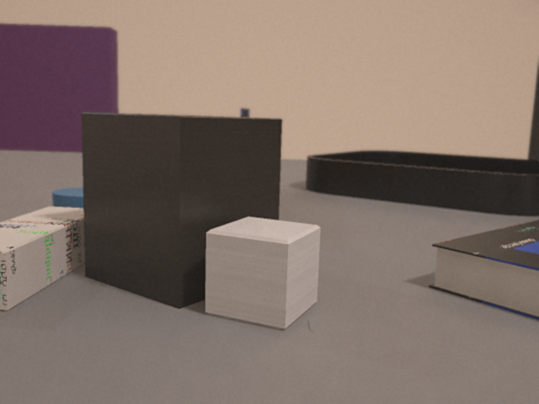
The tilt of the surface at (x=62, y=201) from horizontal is 90°.
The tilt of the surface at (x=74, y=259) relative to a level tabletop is 90°.
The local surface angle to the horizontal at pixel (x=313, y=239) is 90°.
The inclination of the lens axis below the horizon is 9°.
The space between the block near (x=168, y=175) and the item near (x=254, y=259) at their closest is 0.5 cm.
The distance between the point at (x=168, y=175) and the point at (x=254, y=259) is 4.8 cm.
